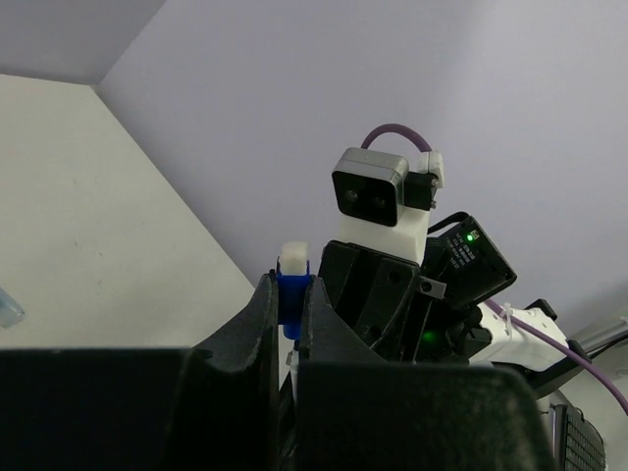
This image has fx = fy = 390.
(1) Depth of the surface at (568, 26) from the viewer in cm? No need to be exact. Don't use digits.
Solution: Sixty-two centimetres
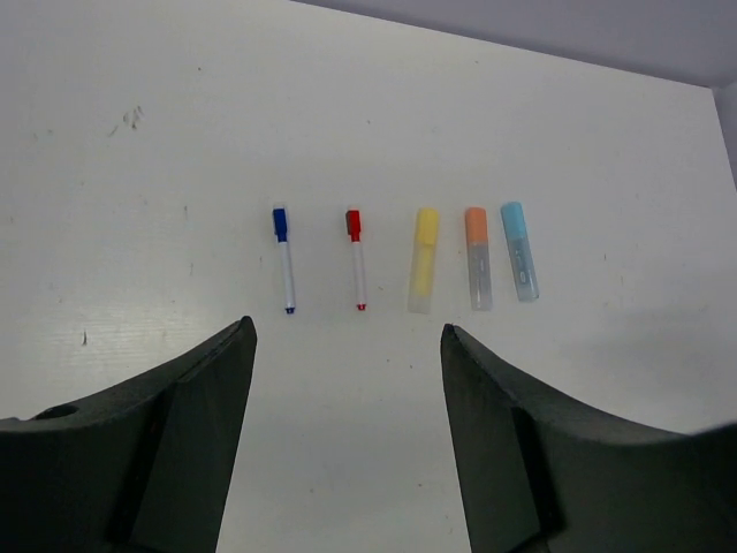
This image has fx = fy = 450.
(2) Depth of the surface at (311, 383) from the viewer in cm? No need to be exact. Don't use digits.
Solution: Forty-four centimetres
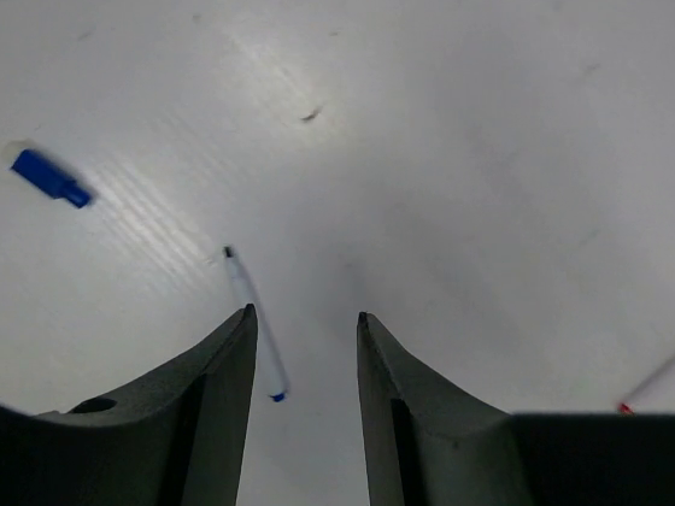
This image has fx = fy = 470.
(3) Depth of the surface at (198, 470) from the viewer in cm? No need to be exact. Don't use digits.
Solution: Eight centimetres
